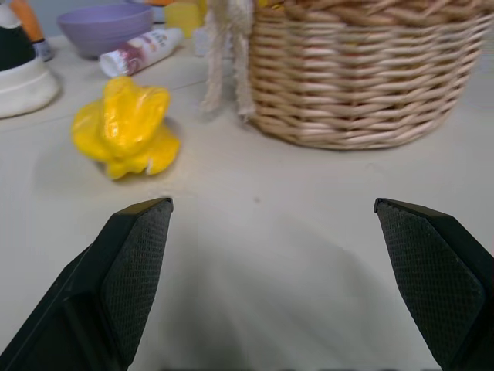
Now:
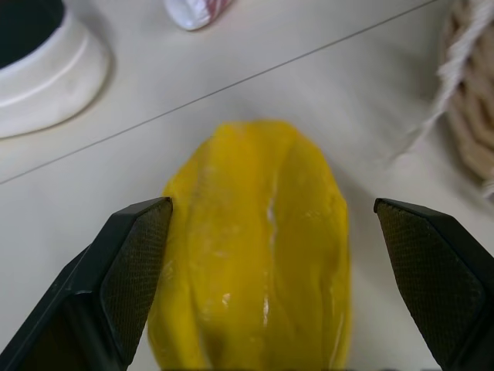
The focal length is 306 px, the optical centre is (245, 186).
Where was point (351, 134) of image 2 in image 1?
[194, 110]
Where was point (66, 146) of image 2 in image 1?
[22, 123]
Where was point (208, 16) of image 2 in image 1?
[127, 70]
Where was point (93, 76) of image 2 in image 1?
[48, 91]
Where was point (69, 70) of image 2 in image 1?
[33, 83]
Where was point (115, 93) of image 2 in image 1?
[61, 103]
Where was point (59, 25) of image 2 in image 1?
[33, 59]
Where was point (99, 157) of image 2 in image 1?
[45, 126]
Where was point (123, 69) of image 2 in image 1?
[68, 94]
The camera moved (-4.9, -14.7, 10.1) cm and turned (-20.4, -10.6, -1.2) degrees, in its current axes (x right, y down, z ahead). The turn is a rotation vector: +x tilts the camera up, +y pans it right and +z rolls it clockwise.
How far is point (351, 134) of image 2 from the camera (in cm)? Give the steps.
Same point in image 1: (194, 110)
Lens distortion: small
With the camera's turn undone = (194, 110) rotated by (20.4, 10.6, 1.2) degrees = (251, -22)
Parallax in y = -22 - 134 = -156 px
Pixels from centre = -22 - 186 = -208 px
Depth = (focal length · move down - pixels from centre · move ahead) / parallax = (306 · (-14.7) - (-208) · 10.1) / (-156) = (-4498.2 - (-2100.8)) / (-156) = -2397.4 / (-156) = 15.4 cm
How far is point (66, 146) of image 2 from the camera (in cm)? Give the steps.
Same point in image 1: (22, 123)
Lens distortion: small
With the camera's turn undone = (22, 123) rotated by (20.4, 10.6, 1.2) degrees = (77, 6)
Parallax in y = 6 - 146 = -140 px
Pixels from centre = 6 - 186 = -180 px
Depth = (focal length · move down - pixels from centre · move ahead) / parallax = (306 · (-14.7) - (-180) · 10.1) / (-140) = (-4498.2 - (-1818)) / (-140) = -2680.2 / (-140) = 19.1 cm
